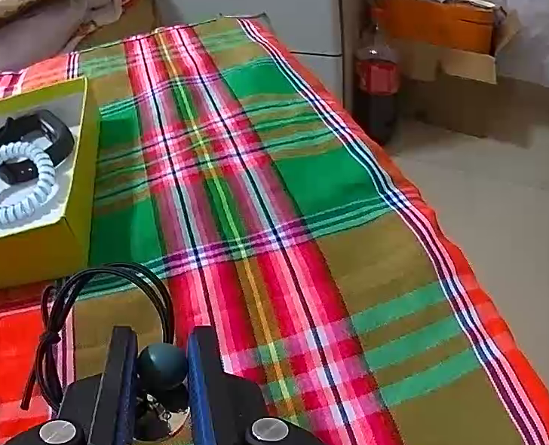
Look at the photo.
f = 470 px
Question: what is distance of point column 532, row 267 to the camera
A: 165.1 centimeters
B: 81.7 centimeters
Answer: B

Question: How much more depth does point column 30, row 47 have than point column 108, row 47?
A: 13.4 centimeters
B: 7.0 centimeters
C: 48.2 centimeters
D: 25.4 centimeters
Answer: D

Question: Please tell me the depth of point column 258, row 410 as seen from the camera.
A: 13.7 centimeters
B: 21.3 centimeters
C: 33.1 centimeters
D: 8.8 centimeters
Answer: D

